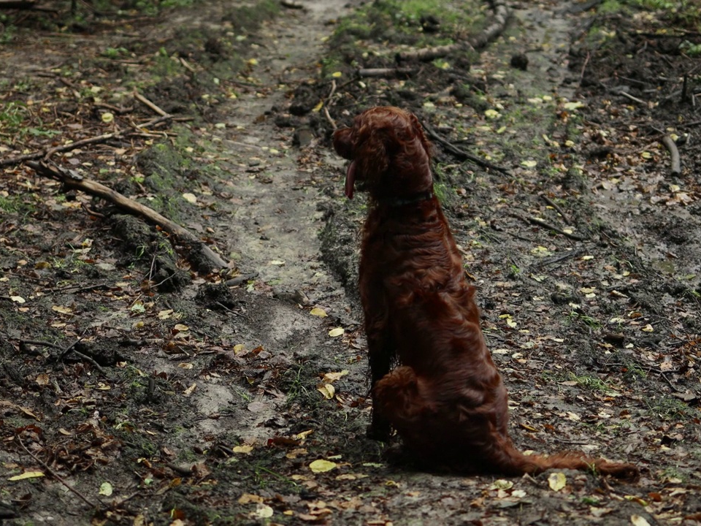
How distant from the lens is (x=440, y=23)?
45.1ft

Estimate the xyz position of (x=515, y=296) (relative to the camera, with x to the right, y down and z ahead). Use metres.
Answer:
(1.63, 0.33, 7.85)

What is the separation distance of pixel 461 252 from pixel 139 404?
3.90m

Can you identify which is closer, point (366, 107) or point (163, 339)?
point (163, 339)

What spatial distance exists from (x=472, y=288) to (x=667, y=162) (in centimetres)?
649

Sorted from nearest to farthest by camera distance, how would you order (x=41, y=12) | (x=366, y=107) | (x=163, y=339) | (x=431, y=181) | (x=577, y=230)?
1. (x=431, y=181)
2. (x=163, y=339)
3. (x=577, y=230)
4. (x=366, y=107)
5. (x=41, y=12)

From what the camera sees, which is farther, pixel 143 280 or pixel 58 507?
pixel 143 280

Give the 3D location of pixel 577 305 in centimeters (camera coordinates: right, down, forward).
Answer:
(221, 41, 776)

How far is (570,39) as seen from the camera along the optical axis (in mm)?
14035

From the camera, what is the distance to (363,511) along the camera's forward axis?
177 inches

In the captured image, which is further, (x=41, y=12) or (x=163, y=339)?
(x=41, y=12)

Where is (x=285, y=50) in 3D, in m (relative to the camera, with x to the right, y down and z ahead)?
(-1.13, -3.71, 14.09)

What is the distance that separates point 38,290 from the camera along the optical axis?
24.0 feet

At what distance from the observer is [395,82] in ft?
38.3

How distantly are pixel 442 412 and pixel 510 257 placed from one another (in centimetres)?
405

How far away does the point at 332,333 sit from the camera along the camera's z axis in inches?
287

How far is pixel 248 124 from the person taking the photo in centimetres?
1124

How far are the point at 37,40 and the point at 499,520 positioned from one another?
11813 mm

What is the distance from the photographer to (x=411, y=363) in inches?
194

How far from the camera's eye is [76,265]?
7824mm

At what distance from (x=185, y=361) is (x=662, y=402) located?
12.6ft

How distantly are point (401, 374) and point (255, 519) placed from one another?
1.18 metres

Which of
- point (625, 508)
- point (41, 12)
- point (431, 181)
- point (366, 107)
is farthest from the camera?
point (41, 12)
